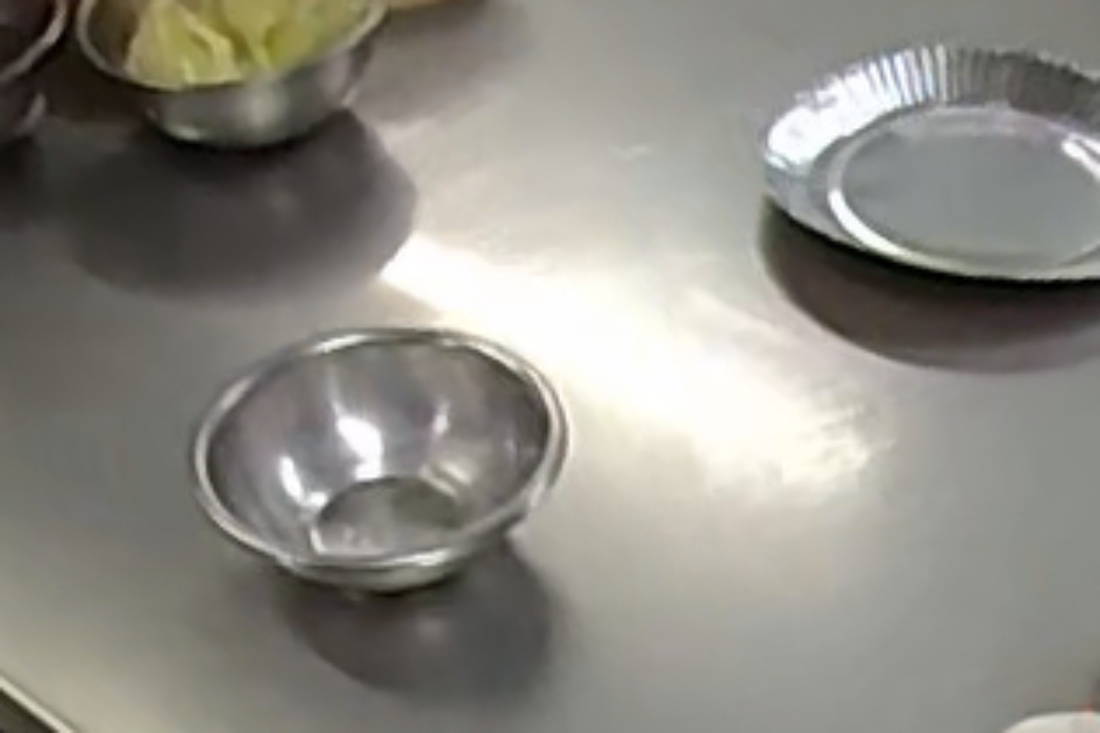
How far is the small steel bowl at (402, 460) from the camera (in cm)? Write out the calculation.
Edges: (189, 460), (566, 460)
Actual span ~ 16.6 cm
Span in pixels = 566 - 189 = 377 px
Focal length ~ 1950 px
Distance from the camera = focal length * actual span / span in pixels = 1950 * 16.6 / 377 = 85.9 cm
